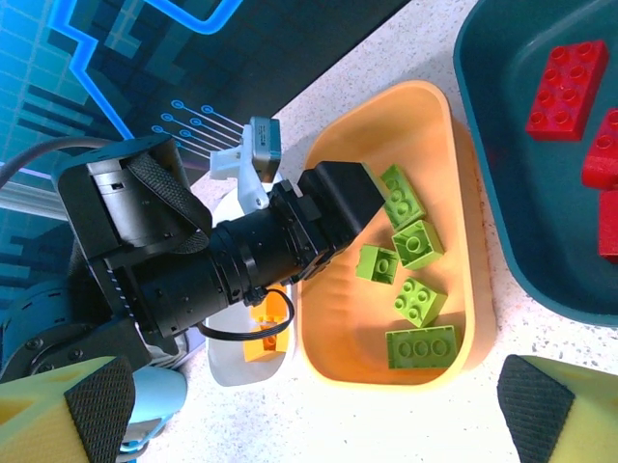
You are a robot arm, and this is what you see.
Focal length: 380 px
Operator: what depth is the dark teal tub at [502, 222] at
Robot: About 22.7 centimetres.
Operator: Can you tell if the surface at [101, 384] is closer to the camera than the red bricks at [567, 90]? Yes or no?
Robot: yes
Operator: Which is closer to the camera if you compare the surface at [406, 437] and the surface at [227, 96]?
Robot: The surface at [406, 437] is in front.
